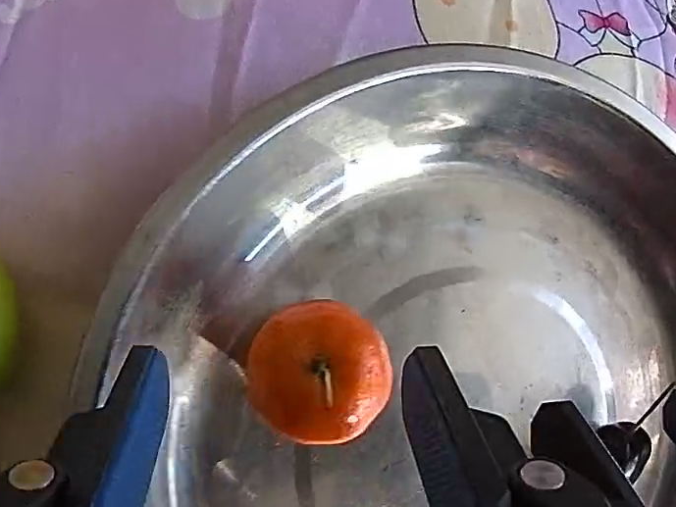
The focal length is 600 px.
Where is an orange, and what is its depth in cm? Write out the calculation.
Location: (319, 368)
Edge pixels: (318, 300), (318, 443)
Size in pixels = 443 - 300 = 143 px
Actual size ~ 3.6 cm
Distance = focal length * actual size / size in pixels = 600 * 3.6 / 143 = 15.1 cm
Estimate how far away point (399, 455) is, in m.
0.166
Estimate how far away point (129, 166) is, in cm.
17.0
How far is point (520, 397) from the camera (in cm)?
17.5
